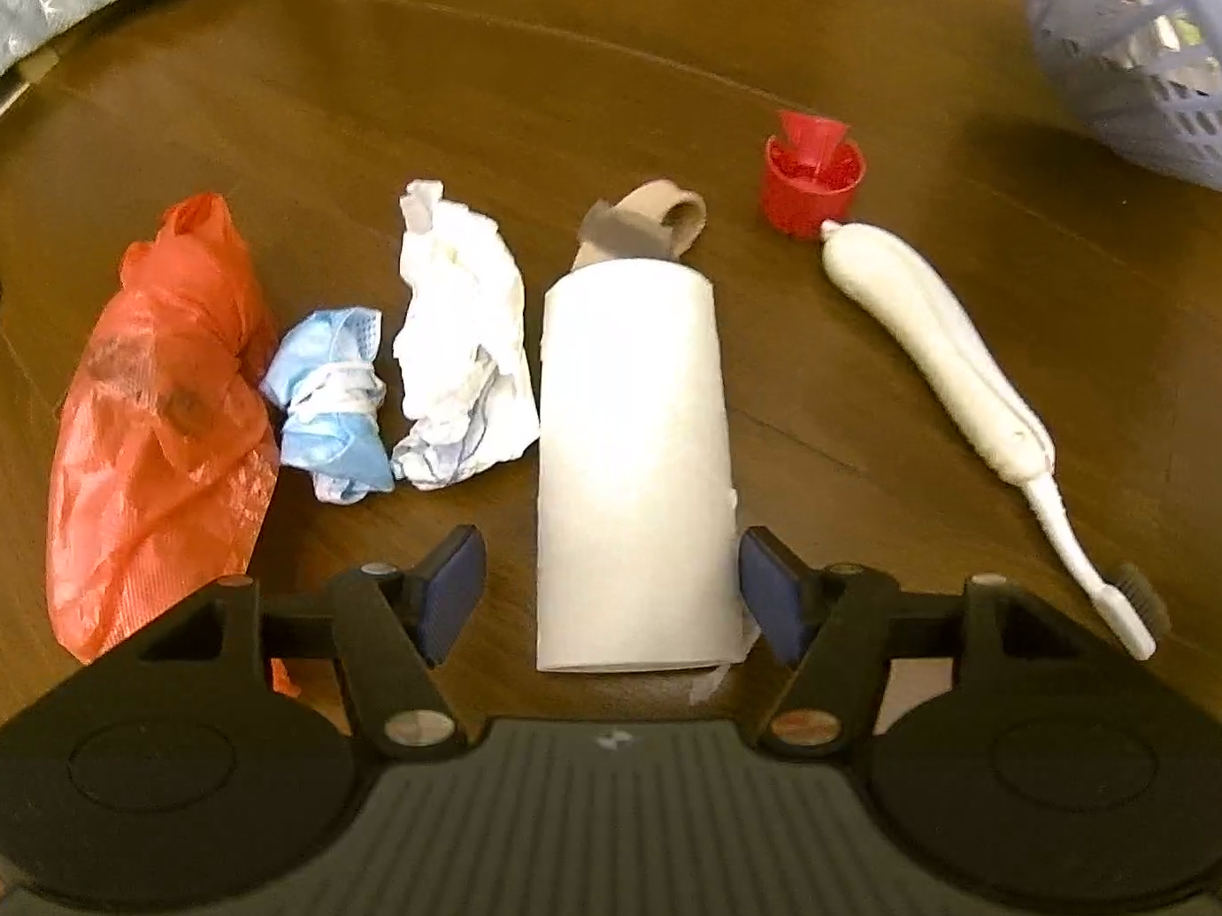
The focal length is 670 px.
Once the picture is given a quarter turn to the left, is the blue face mask positioned higher or lower than the paper roll?
=> Lower.
If someone named the wrong side of the blue face mask for the paper roll from the camera's view, which side would a correction say: left or right?
=> Right.
If someone looks at this photo as it is, which side, left or right, should they search for the red cap located at column 815, row 170?
=> Right.
